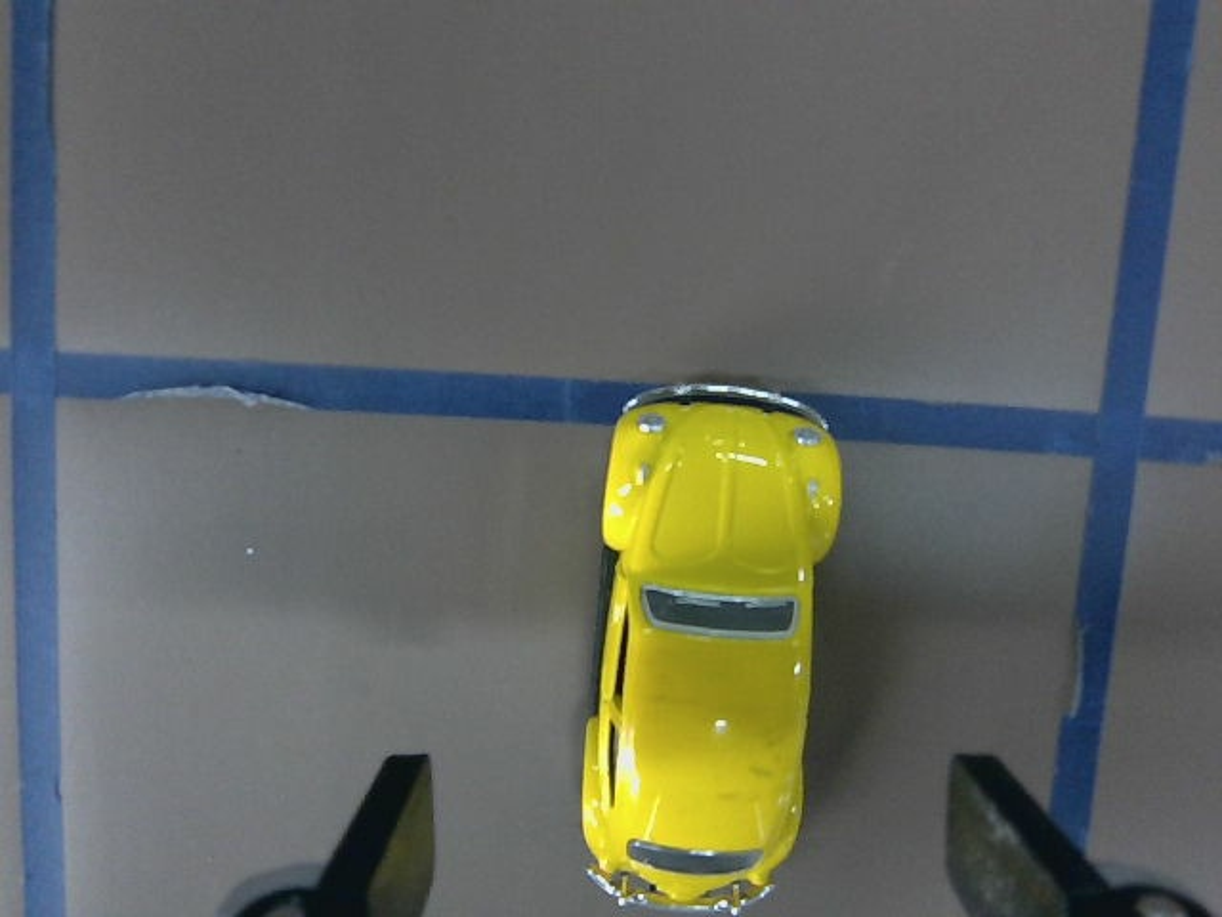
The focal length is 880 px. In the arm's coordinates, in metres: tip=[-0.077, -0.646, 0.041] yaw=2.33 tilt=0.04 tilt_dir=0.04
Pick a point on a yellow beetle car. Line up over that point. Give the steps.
Yellow beetle car: at (709, 652)
Spot straight below the gripper: (682, 756)
Error right in the image: about 0.005 m
Error up in the image: about 0.020 m
Image right, in the arm's axes = (cos(yaw), sin(yaw)) = (cos(2.33), sin(2.33)) = (-0.688, 0.725)
Image up, in the arm's axes = (-sin(yaw), cos(yaw)) = (-0.725, -0.688)
Move = error right * image right + error up * image up = 0.005 * (-0.688, 0.725) + 0.020 * (-0.725, -0.688) = (-0.018, -0.010) m
Goal = tip + move = (-0.077, -0.646) + (-0.018, -0.010) = (-0.095, -0.656) m
Length of the move = sqrt((-0.018)^2 + (-0.010)^2) = 0.021 m
Already lined up (within 0.02 m)? 0.021 >= 0.02, so no
